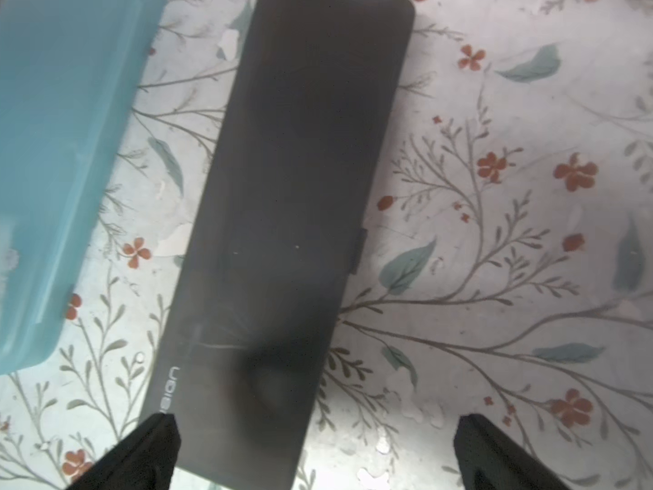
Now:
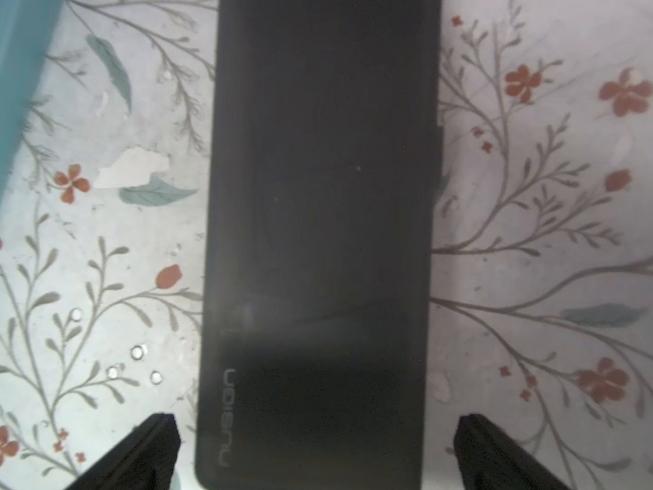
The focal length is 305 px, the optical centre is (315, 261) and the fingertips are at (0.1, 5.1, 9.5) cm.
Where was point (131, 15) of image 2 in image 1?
[182, 121]
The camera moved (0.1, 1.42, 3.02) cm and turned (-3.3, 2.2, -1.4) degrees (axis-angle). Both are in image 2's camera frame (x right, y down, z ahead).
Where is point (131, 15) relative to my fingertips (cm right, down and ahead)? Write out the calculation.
Match in image 1: (182, 121)
Lens distortion: small
Without the rotation = (182, 121) rotated by (3.3, -2.2, 1.4) degrees = (167, 93)
Shift in y = 93 - 15 = 78 px
Pixels from centre = 93 - 261 = -168 px
Depth = (focal length * move down - pixels from centre * move ahead) / shift = (305 * 1.42 - (-168) * 3.02) / 78 = (433.1 - (-507.36)) / 78 = 940.46 / 78 = 12.1 cm
Right of the camera: about -7.3 cm
Down from the camera: about -9.2 cm
Offset = (right, down, depth) - fingertips = (-7.3, -9.2, 12.1) - (0.1, 5.1, 9.5) = (-7.4, -14.3, 2.6) cm
If I closed now, would that point be between the fingertips? no
